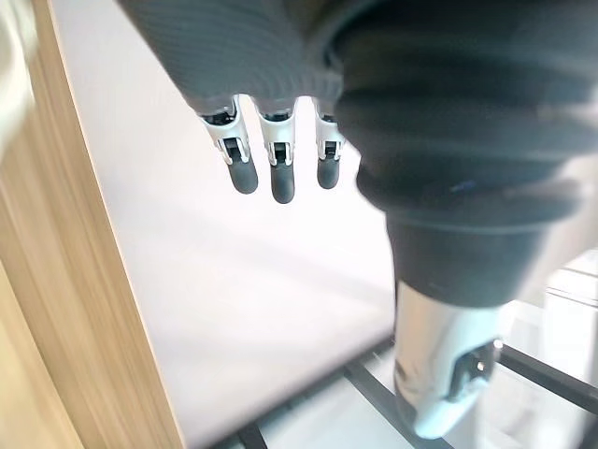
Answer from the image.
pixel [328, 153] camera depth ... 15 cm.
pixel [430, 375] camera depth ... 7 cm.
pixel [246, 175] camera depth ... 17 cm.
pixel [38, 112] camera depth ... 18 cm.
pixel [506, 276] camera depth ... 5 cm.
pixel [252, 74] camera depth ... 7 cm.
